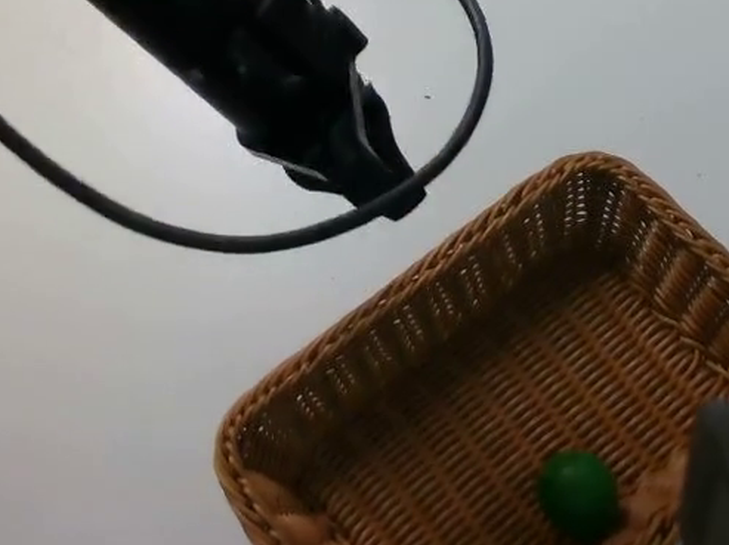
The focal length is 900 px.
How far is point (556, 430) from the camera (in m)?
0.517
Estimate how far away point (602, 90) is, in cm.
63.1
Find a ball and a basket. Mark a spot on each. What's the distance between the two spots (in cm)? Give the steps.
Ball: pixel (578, 492), depth ≈ 45.6 cm
Basket: pixel (413, 290), depth ≈ 50.2 cm
Offset in the image plane ≈ 12.9 cm
Depth offset = 50.2 - 45.6 = 4.6 cm
Total distance = √(offset in the image plane² + depth offset²) = √(12.9² + 4.6²) = 13.7 cm
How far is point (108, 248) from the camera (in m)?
0.594
